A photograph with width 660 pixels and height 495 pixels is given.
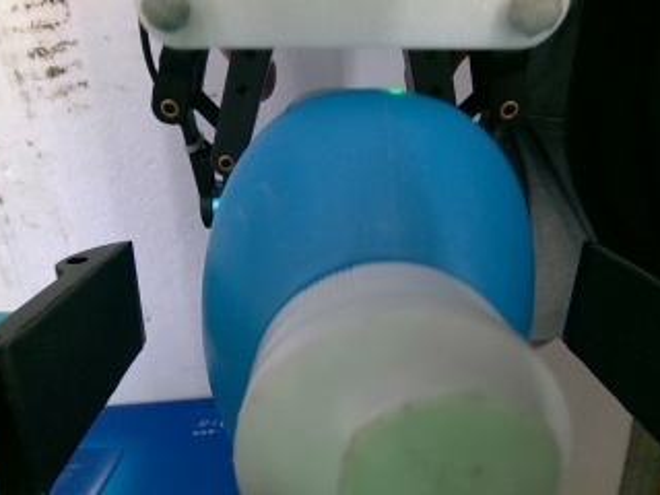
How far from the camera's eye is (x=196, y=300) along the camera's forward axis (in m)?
0.293

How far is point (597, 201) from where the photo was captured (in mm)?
349

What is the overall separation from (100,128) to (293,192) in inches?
8.76

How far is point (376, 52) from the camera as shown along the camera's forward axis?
0.837 ft

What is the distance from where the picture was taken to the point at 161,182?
10.59 inches

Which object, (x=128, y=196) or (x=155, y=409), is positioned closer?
(x=128, y=196)

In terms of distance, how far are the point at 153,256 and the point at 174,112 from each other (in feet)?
0.510

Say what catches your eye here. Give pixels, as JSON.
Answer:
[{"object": "white cap", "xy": [403, 411]}]

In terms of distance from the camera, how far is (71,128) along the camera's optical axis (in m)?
0.256

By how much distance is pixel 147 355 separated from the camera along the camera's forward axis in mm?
302

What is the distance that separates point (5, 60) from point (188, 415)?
0.793 feet

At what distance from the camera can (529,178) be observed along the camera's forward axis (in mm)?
384

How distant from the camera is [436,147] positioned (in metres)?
0.087

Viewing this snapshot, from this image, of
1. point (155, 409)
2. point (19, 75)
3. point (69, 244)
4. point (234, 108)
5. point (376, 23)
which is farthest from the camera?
point (155, 409)

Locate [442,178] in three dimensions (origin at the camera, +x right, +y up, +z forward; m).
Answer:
(0.021, 0.013, 0.086)

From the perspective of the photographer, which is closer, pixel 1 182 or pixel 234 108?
pixel 234 108

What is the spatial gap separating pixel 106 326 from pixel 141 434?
0.786 ft

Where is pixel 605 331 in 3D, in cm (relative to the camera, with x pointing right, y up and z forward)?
(5.3, -1.6, 8.7)
